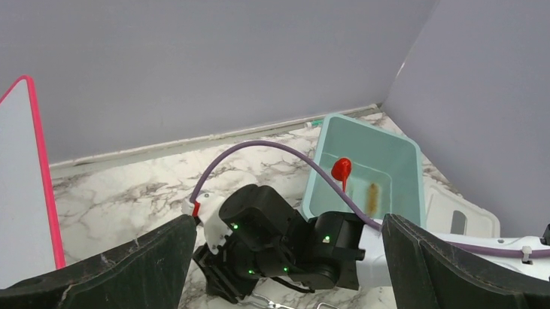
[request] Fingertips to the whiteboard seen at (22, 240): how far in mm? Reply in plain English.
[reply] The gap is 315 mm.
